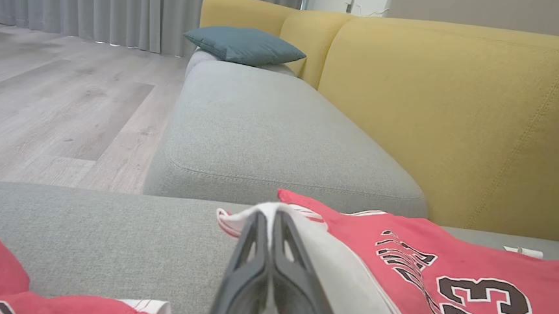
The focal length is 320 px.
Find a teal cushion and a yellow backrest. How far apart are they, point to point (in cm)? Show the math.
Teal cushion: at (243, 45), depth ~ 150.9 cm
Yellow backrest: at (506, 112), depth ~ 55.9 cm
Difference across the image ~ 78.1 cm
Depth difference = 150.9 - 55.9 = 95.0 cm
Total distance = sqrt(difference across the image**2 + depth difference**2) = sqrt(78.1**2 + 95.0**2) = 123.0 cm
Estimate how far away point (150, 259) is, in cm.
27.8
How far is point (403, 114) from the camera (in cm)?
84.5
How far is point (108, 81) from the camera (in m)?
2.024
